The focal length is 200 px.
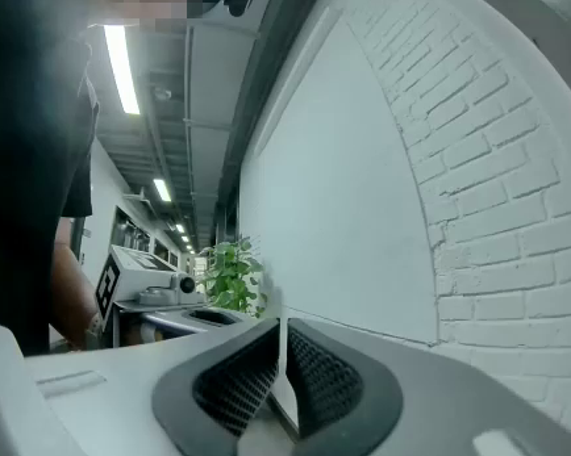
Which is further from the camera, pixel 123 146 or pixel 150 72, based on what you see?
pixel 123 146

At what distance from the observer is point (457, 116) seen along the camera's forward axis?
0.375m

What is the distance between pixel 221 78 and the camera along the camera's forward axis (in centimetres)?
150.5

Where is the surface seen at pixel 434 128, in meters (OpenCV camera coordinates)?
(0.417, -0.279, 0.439)

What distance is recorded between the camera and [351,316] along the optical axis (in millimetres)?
728

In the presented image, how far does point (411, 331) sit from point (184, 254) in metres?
5.093

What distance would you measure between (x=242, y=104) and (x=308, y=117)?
4.133ft

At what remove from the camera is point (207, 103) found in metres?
1.738

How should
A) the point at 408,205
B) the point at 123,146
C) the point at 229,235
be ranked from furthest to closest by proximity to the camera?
the point at 229,235 → the point at 123,146 → the point at 408,205

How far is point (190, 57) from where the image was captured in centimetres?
124.6

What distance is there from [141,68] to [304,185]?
6.909 ft

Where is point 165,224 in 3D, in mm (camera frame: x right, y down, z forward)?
(-3076, -95, 4637)

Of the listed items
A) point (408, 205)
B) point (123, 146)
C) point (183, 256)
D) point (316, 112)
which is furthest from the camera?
point (183, 256)

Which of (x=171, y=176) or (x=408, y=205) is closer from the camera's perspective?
(x=408, y=205)

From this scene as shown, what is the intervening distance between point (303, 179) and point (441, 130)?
0.804 m

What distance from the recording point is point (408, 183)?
0.532 m

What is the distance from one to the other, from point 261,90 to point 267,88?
7.3cm

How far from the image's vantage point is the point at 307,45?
0.989m

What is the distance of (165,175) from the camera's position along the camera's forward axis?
308.6cm

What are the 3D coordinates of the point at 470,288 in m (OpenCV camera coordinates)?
(0.438, 0.146, 0.357)

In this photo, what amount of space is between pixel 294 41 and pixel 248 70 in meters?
0.502

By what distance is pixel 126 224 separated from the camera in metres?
3.348

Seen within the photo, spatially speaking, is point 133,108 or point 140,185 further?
point 140,185
